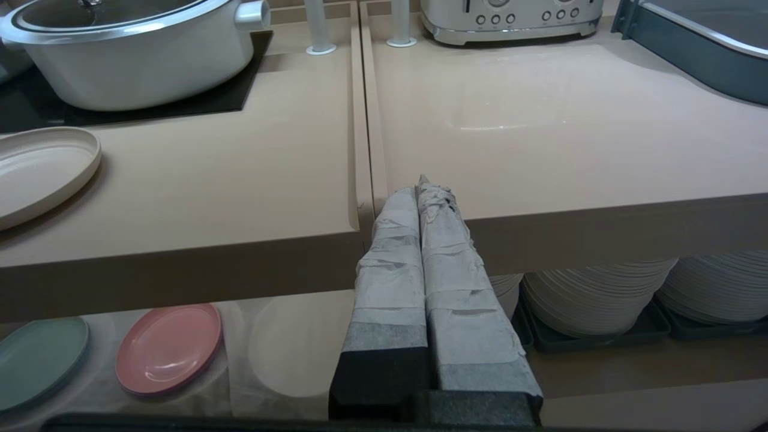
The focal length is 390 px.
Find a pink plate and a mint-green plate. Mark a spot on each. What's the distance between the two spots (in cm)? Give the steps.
Pink plate: pixel (169, 345), depth ≈ 70.9 cm
Mint-green plate: pixel (44, 348), depth ≈ 72.4 cm
Gap across the image ≈ 24.8 cm
Depth gap = 72.4 - 70.9 = 1.5 cm
Straight-line distance = √(gap across the image² + depth gap²) = √(24.8² + 1.5²) = 24.8 cm
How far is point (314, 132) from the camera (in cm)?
47.5
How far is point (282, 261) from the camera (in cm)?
35.7
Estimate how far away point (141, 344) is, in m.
0.711
